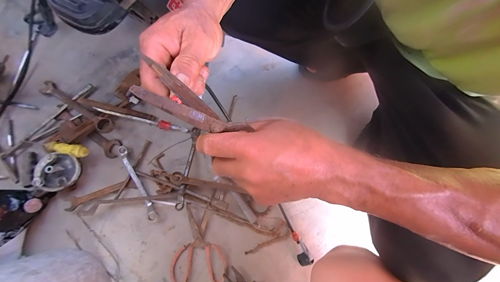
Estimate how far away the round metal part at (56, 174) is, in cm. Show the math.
Edges: (33, 172), (81, 172)
Actual size across the line of sight: about 12.5 cm
Size in the image = 81 - 33 = 48 px
Focal length: about 210 px
Distance from the camera = focal length * actual size / size in the image = 210 * 12.5 / 48 = 54.7 cm
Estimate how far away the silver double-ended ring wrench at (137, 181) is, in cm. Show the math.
Edges: (121, 145), (154, 221)
Actual size across the line of sight: about 22.4 cm
Size in the image = sqrt((154 - 121)^2 + (221 - 145)^2) = 83 px
Distance from the camera = focal length * actual size / size in the image = 210 * 22.4 / 83 = 56.7 cm
